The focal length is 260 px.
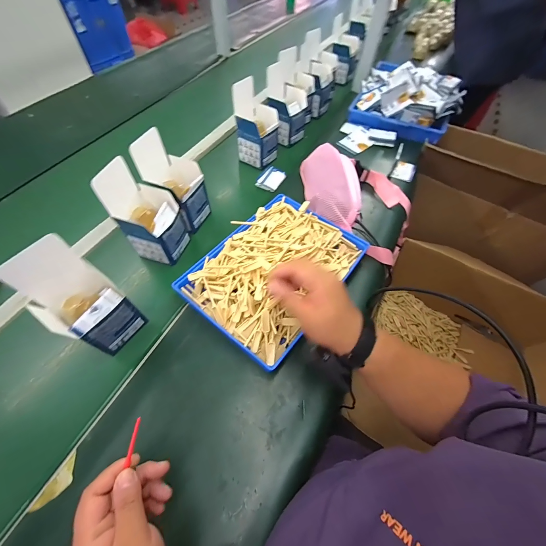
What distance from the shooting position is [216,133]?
0.794 meters

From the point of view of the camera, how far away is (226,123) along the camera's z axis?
0.797m

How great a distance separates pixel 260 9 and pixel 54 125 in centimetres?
136.7

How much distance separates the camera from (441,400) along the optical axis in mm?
332

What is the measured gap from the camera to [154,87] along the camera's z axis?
1.082m

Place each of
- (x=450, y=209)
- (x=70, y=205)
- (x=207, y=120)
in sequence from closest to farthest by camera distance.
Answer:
(x=70, y=205) < (x=450, y=209) < (x=207, y=120)

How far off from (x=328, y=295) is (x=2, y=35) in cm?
238.9

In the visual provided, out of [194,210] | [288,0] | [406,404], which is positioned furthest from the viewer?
[288,0]

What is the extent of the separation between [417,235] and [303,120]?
2.279 feet

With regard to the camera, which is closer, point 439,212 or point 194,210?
point 194,210

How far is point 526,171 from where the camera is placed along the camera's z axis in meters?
1.158

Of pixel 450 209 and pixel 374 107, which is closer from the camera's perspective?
pixel 374 107

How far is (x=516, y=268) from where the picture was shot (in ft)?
3.023

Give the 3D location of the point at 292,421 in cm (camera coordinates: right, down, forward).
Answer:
(2.9, 22.5, 39.5)

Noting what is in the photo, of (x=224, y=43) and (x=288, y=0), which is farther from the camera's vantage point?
(x=288, y=0)

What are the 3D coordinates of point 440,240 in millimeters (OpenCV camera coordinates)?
(681, -133, 1062)

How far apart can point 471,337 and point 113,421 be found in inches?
42.97

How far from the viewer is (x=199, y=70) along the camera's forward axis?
1093mm

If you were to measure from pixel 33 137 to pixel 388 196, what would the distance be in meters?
1.122

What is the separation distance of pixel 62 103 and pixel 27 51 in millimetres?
1257

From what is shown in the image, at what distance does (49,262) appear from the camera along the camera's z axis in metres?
0.350

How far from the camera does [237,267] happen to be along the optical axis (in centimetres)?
46.9

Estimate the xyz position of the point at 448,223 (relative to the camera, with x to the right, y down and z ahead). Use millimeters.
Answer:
(676, -189, 1010)
